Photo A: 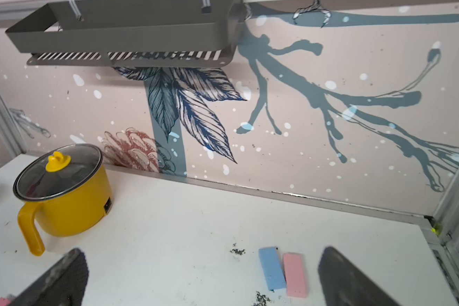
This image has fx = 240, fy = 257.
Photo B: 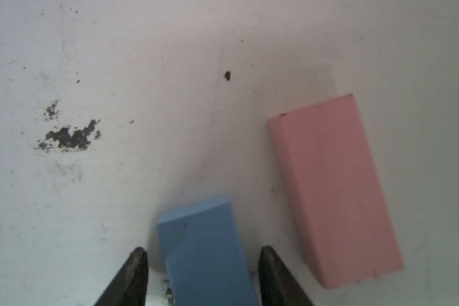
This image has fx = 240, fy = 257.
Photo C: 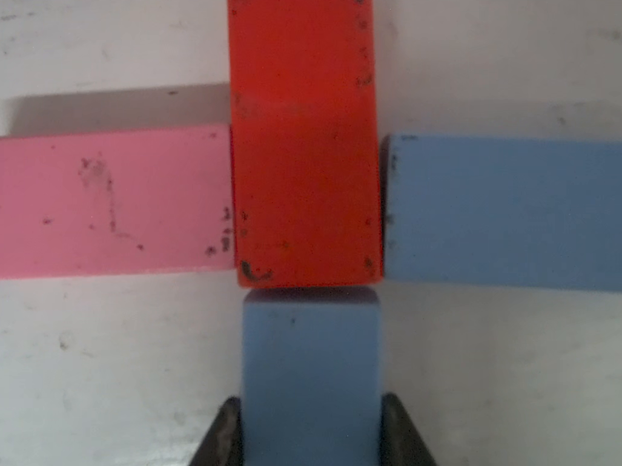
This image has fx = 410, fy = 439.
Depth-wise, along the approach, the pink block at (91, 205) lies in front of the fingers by 0.01 m.
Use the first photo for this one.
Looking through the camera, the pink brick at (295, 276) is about 0.39 m away.
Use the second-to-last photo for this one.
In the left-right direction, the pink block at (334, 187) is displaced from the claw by 0.05 m right.
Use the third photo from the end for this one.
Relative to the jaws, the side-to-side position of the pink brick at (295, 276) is 0.15 m right.
